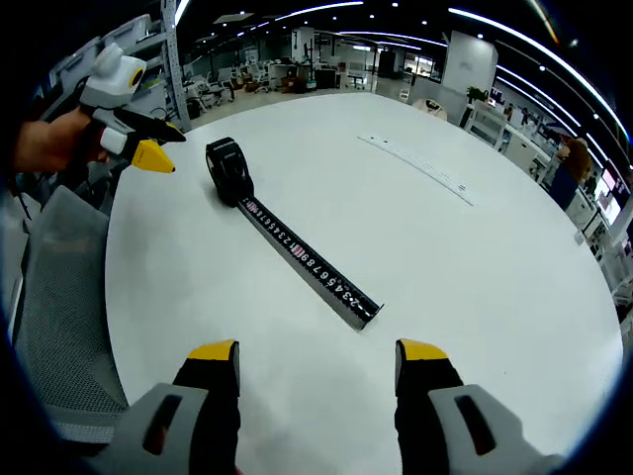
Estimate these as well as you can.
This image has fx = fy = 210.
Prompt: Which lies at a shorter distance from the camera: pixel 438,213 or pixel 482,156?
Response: pixel 438,213

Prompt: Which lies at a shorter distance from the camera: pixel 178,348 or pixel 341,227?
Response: pixel 178,348

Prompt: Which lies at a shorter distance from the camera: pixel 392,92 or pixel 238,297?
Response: pixel 238,297

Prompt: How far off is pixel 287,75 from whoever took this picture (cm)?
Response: about 370.4 cm

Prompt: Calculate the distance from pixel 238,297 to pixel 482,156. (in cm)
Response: about 74.8 cm

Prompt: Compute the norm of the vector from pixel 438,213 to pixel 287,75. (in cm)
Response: about 527.7 cm

